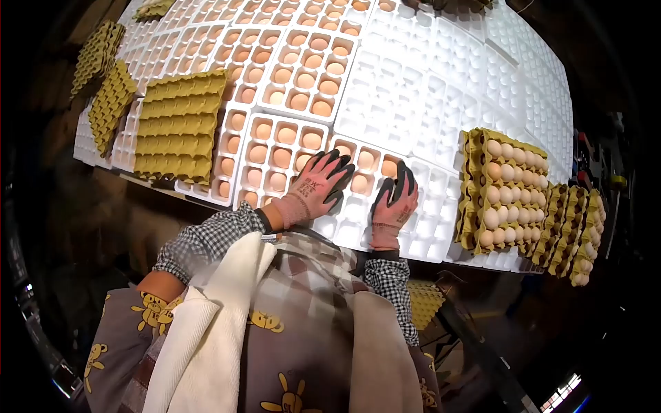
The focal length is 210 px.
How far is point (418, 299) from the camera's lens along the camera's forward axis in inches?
41.64

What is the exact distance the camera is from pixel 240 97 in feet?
1.446

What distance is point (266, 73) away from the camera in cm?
40.8

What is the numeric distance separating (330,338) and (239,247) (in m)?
0.130

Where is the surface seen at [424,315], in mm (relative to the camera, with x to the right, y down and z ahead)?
(617, 684, 1092)

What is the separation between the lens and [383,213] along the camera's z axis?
382 mm

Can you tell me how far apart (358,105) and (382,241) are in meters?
0.330

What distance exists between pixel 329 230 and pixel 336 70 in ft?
1.292

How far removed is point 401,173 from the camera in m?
0.383

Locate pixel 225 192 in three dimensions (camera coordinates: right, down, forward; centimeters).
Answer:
(-25.4, -3.7, 48.9)

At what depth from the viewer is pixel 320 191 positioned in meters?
0.391

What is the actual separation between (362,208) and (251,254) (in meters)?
0.353

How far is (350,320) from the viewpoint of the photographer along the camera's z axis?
0.189m

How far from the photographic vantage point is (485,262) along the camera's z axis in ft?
1.674

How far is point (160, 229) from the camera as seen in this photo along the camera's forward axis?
47.91 inches

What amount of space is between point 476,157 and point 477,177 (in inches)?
1.89

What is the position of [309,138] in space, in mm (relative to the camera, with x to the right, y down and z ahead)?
(-38, -154, 463)

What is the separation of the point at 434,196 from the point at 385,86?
0.319m
